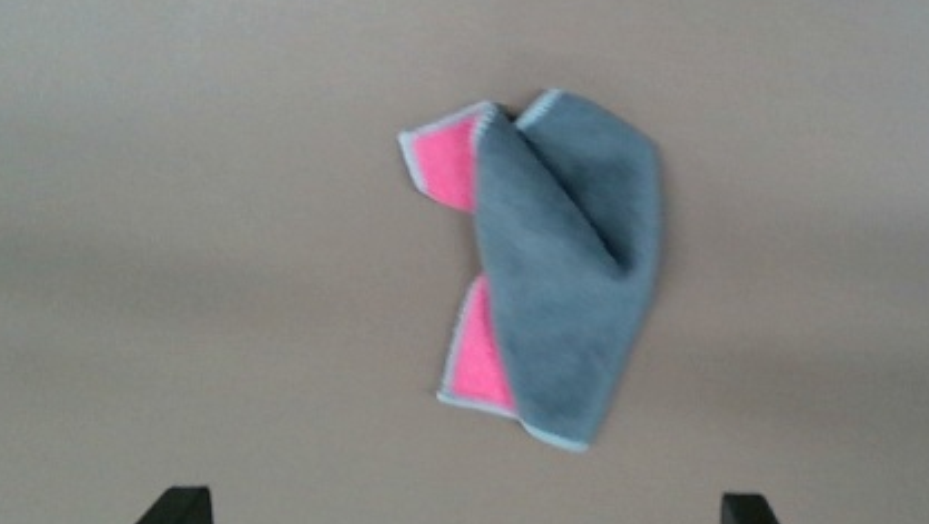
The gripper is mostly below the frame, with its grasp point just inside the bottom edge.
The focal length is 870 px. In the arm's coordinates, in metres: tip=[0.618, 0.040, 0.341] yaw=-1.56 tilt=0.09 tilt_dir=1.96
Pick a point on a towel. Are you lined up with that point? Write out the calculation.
Towel: at (558, 183)
Going straight down, the gripper lands at: (552, 223)
Offset right in the picture: about 0.002 m
Offset up in the picture: about 0.019 m
Picture right, in the arm's axes = (cos(yaw), sin(yaw)) = (cos(-1.56), sin(-1.56)) = (0.011, -1.000)
Picture up, in the arm's axes = (-sin(yaw), cos(yaw)) = (1.000, 0.011)
Move = offset right * picture right + offset up * picture up = 0.002 * (0.011, -1.000) + 0.019 * (1.000, 0.011) = (0.019, -0.002) m
Goal = tip + move = (0.618, 0.040) + (0.019, -0.002) = (0.637, 0.038) m
Length of the move = sqrt(0.019^2 + (-0.002)^2) = 0.019 m
Lined up (within 0.02 m)? 0.019 < 0.02, so yes
